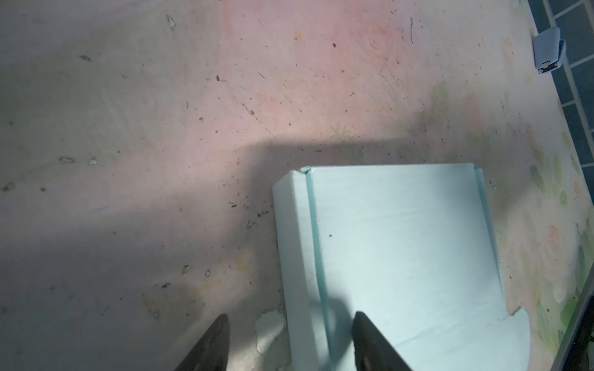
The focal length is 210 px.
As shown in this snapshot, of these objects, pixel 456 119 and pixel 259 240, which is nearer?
pixel 259 240

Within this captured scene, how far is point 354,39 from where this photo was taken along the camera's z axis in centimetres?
18.1

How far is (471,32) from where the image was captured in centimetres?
26.9

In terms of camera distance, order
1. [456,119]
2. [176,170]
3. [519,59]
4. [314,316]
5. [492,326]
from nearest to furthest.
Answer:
[314,316]
[176,170]
[492,326]
[456,119]
[519,59]

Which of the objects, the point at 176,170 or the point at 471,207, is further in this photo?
the point at 471,207

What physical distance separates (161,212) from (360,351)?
0.109 metres

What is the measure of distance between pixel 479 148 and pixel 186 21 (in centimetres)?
31.4

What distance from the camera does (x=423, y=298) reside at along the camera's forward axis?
119 millimetres

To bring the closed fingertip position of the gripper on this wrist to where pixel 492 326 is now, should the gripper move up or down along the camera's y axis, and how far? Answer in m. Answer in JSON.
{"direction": "down", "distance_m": 0.029}

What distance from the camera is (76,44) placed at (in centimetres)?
10.2

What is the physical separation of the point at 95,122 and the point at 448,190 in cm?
20.9

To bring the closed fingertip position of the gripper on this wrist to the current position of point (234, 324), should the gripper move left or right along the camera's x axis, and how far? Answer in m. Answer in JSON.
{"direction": "left", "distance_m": 0.030}

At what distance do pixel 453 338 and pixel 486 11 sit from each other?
0.409 metres

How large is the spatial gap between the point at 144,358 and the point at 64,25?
0.154 meters

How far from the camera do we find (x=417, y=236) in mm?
124

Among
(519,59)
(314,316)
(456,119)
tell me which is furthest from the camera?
(519,59)

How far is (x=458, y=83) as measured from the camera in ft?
0.796

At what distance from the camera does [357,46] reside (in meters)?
0.181

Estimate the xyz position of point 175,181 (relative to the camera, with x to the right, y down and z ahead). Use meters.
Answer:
(-0.061, -0.010, 0.112)

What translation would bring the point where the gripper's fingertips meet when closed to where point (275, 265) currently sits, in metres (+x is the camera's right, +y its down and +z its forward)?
(-0.007, -0.015, 0.035)

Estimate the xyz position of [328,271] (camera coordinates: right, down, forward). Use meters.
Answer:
(0.018, 0.030, 0.095)

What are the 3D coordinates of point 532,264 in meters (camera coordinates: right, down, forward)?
(0.312, 0.073, 0.266)

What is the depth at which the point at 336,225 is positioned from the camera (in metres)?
0.100

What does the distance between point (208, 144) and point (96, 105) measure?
0.173 ft

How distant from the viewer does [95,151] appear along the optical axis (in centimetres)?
10.0

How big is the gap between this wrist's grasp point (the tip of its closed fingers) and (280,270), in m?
0.038

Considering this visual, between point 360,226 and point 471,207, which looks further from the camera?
point 471,207
